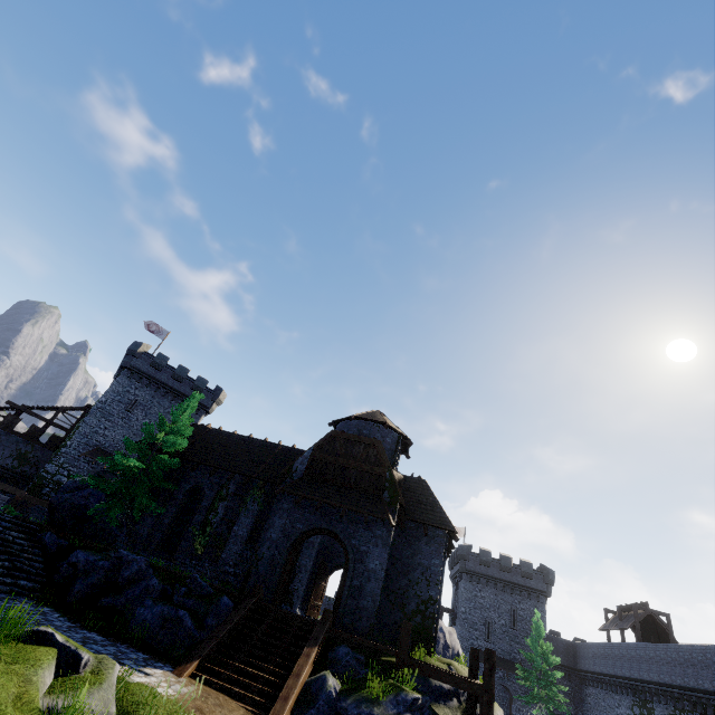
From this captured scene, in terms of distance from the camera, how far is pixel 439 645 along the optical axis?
23.0 meters

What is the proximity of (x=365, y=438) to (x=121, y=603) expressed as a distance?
12.8 meters

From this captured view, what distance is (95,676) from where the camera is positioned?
720cm

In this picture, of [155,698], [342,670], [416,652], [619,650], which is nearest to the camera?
[155,698]

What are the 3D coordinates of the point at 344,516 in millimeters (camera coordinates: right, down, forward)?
(-661, 8197, 18406)

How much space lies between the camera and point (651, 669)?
29719mm

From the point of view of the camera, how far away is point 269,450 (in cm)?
2531

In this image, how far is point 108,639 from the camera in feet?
36.2

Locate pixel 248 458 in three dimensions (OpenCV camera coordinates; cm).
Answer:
(-740, 687, 2428)

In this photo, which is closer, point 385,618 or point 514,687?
point 385,618

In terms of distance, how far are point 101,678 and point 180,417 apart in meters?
17.5

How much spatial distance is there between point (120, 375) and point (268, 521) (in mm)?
29978

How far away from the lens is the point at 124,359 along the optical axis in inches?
1550

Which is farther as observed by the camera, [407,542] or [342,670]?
[407,542]

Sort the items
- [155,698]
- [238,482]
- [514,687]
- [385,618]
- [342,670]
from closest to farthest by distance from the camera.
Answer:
[155,698], [342,670], [385,618], [238,482], [514,687]

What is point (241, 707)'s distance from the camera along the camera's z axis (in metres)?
9.50

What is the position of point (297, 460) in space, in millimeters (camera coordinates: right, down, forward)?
(-3412, 5899, 20406)

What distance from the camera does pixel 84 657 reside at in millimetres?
7191

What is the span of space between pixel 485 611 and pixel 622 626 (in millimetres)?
14424

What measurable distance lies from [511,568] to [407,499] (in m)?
34.2

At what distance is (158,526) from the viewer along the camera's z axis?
854 inches

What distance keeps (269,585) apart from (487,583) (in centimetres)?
3988

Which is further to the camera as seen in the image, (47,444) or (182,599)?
(47,444)
